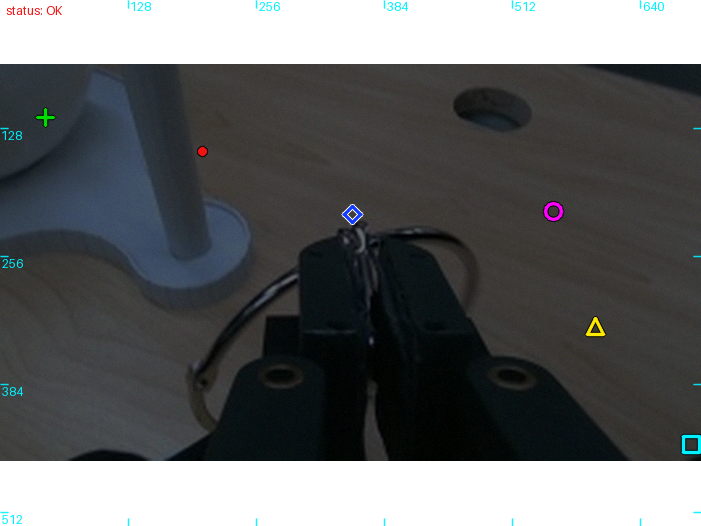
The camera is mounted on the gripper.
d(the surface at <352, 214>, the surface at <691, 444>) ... 17.7 cm.
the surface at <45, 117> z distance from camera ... 26.1 cm.
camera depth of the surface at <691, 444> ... 22.6 cm.
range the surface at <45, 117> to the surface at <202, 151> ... 9.1 cm.
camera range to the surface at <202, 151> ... 33.0 cm.
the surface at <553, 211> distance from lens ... 30.8 cm.
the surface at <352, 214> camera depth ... 30.1 cm.
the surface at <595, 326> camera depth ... 26.0 cm.
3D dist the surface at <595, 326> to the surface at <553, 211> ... 7.3 cm.
